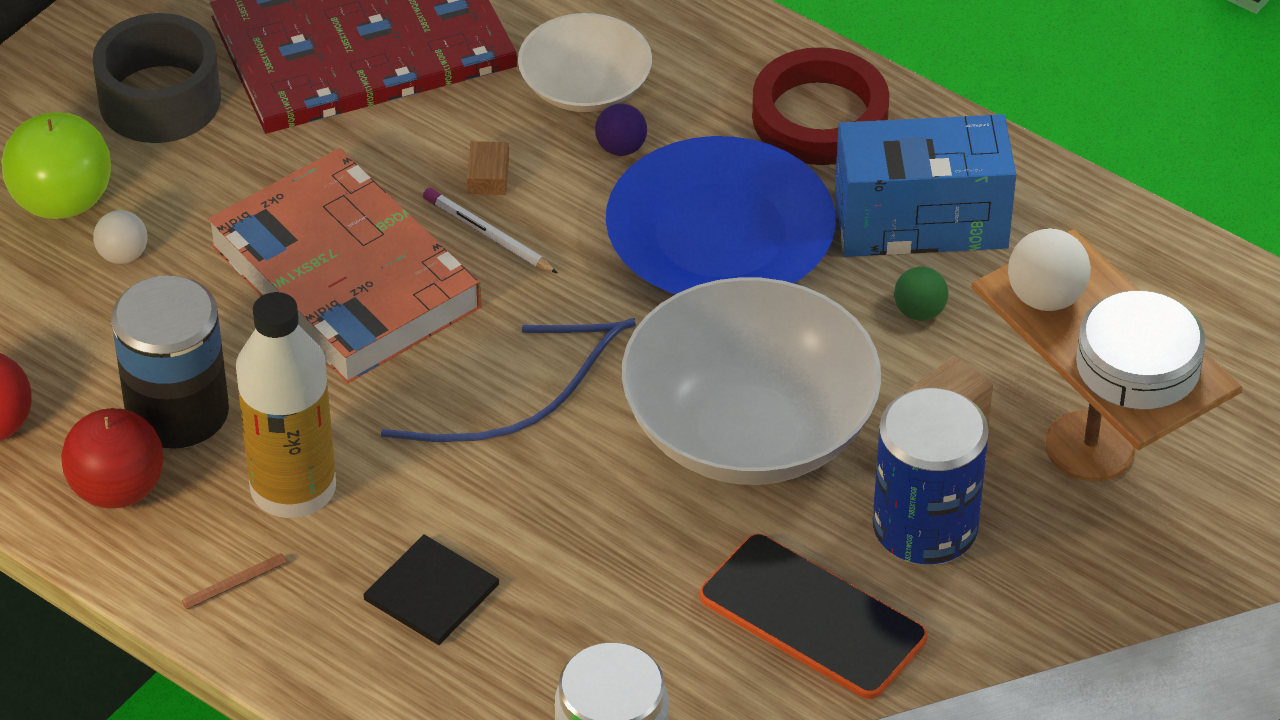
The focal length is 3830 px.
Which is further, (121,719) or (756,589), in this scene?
(121,719)

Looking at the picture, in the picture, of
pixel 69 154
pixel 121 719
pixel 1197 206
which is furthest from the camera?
pixel 1197 206

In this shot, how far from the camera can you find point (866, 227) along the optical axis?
283.7 cm

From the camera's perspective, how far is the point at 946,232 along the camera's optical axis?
9.341ft

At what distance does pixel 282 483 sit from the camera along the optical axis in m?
2.66

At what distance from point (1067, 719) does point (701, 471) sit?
31.0 cm

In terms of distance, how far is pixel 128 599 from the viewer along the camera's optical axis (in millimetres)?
2641

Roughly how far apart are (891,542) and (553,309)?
334mm

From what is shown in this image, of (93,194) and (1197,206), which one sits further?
(1197,206)

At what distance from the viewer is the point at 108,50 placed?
2.94 m

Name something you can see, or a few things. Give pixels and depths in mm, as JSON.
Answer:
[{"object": "box", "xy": [924, 185], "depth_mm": 2808}, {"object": "book", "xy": [346, 263], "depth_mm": 2815}]

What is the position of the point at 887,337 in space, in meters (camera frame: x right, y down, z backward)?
(0.181, -0.016, -2.806)

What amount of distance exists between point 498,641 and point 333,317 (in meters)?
0.30

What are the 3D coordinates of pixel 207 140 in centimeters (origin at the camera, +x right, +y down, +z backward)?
(-33.2, -16.8, -294.1)

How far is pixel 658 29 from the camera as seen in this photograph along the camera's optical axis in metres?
3.02

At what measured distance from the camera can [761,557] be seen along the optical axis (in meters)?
2.66

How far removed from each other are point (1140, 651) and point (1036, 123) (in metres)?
1.70

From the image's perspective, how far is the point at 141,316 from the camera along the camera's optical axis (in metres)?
2.67
